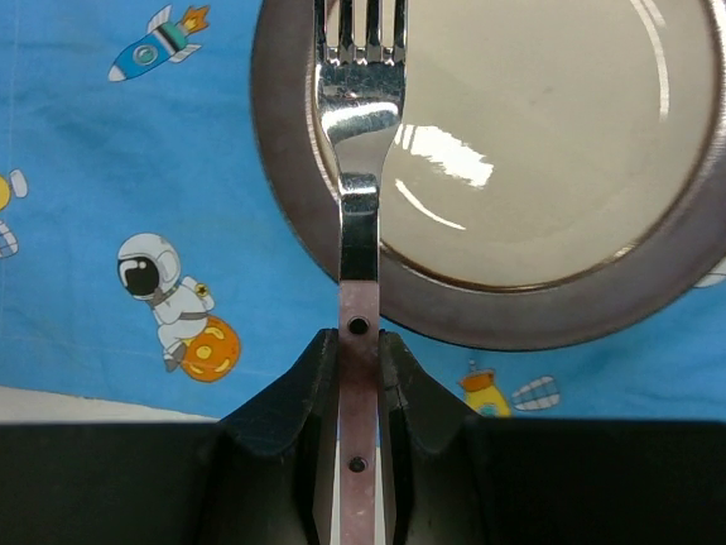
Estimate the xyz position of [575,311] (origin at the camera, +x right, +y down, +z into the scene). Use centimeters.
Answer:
(9.2, 1.7, 21.7)

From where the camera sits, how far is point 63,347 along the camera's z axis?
0.261m

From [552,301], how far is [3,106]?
0.944 feet

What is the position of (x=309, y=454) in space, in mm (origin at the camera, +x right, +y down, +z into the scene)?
(-7, 26, 70)

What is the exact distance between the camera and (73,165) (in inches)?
9.87

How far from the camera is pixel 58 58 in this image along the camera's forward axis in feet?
0.806

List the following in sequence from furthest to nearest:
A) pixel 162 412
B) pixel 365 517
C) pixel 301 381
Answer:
pixel 162 412, pixel 365 517, pixel 301 381

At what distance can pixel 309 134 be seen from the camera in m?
0.218

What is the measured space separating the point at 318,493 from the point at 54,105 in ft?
0.834

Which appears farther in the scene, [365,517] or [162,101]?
[162,101]

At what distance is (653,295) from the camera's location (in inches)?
8.24

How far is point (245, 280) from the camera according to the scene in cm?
24.9

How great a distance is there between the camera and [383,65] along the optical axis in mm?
127

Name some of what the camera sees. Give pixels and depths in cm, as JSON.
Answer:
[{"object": "metal fork", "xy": [361, 97], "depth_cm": 12.9}, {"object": "round metal plate", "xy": [553, 122], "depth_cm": 22.9}]

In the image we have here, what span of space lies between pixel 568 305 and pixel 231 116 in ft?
0.591

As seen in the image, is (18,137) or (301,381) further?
(18,137)

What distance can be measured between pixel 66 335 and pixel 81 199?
73 millimetres

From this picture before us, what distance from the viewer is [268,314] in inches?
9.83
